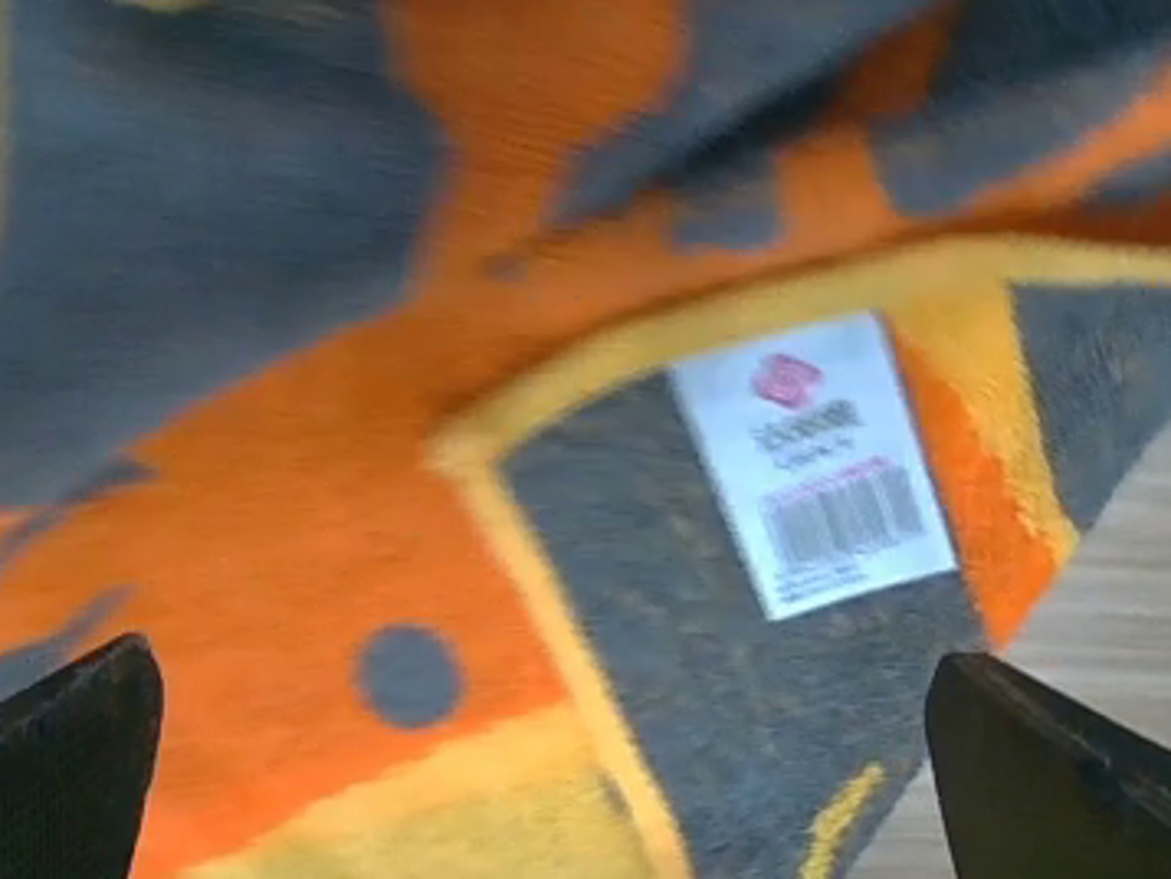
Measured from the camera, the small white label is 19.3 cm away.
The real width of the small white label is roughly 3.1 cm.
